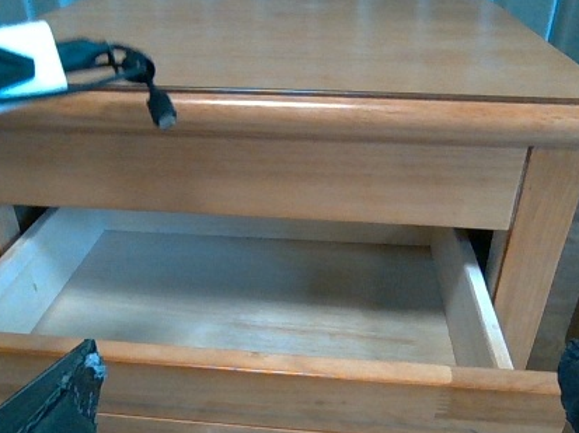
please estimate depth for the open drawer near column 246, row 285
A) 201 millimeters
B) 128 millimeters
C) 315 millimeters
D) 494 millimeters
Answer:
D) 494 millimeters
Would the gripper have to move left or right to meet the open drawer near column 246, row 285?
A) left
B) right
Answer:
A) left
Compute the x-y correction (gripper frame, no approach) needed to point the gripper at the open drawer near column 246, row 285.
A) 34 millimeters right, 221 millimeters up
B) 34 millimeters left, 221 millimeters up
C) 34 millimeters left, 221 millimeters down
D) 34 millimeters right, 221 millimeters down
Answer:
C) 34 millimeters left, 221 millimeters down
